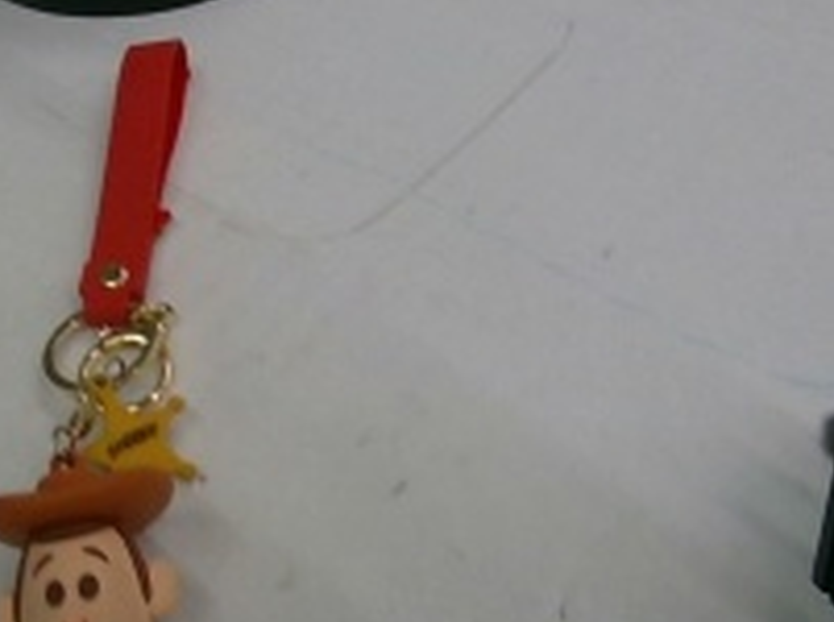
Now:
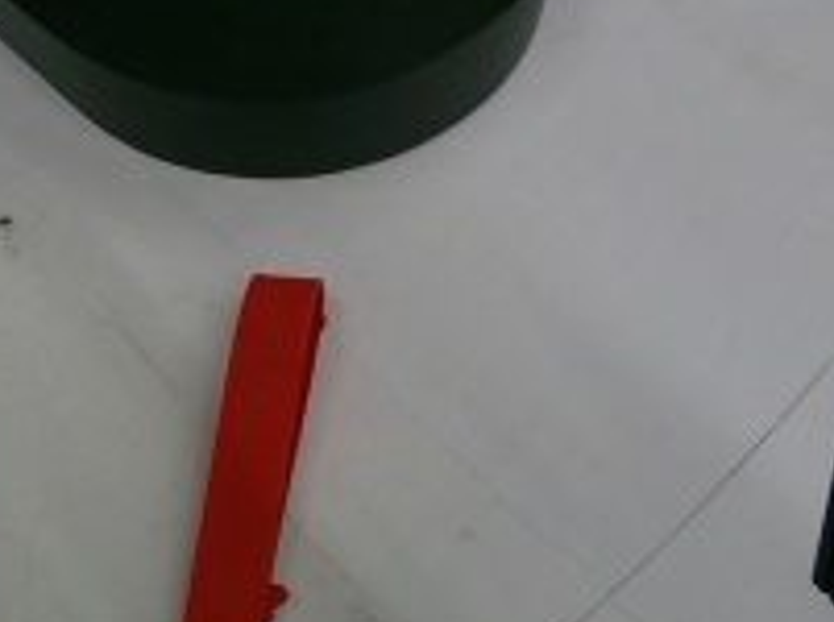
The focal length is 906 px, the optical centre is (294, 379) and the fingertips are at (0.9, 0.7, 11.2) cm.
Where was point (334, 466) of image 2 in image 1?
[203, 153]
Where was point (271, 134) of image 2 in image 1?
out of view
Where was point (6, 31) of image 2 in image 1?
out of view
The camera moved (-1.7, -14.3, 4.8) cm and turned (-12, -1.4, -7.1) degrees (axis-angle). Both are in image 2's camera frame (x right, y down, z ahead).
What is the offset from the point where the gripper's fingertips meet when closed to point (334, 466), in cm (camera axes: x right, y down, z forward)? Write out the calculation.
In image 1: (203, 153)
Lens distortion: small
With the camera's turn undone = (203, 153) rotated by (12, 1.4, 7.1) degrees = (262, -71)
Parallax in y = -71 - 466 = -537 px
Pixels from centre = -71 - 379 = -450 px
Depth = (focal length * move down - pixels from centre * move ahead) / parallax = (906 * (-14.3) - (-450) * 4.8) / (-537) = (-12955.8 - (-2160)) / (-537) = -10795.8 / (-537) = 20.1 cm
Right of the camera = (x - centre x) * depth / focal length = (334 - 294) * 20.1 / 906 = 0.9 cm
Down from the camera = (y - centre y) * depth / focal length = (466 - 379) * 20.1 / 906 = 1.9 cm
From the fingertips = (right, down, depth) - fingertips = (0.9, 1.9, 20.1) - (0.9, 0.7, 11.2) = (0.0, 1.2, 8.9) cm
Between the fingers? no
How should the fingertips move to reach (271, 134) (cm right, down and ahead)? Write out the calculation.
In image 1: out of view, so can't triangulate
Depth ≈ 21.7 cm
Right of the camera = (x - centre x) * depth / focal length = (271 - 294) * 21.7 / 906 = -0.6 cm
Down from the camera = (y - centre y) * depth / focal length = (134 - 379) * 21.7 / 906 = -5.9 cm
From the fingertips = (right, down, depth) - fingertips = (-0.6, -5.9, 21.7) - (0.9, 0.7, 11.2) = (-1.5, -6.6, 10.5) cm
Between the fingers? no
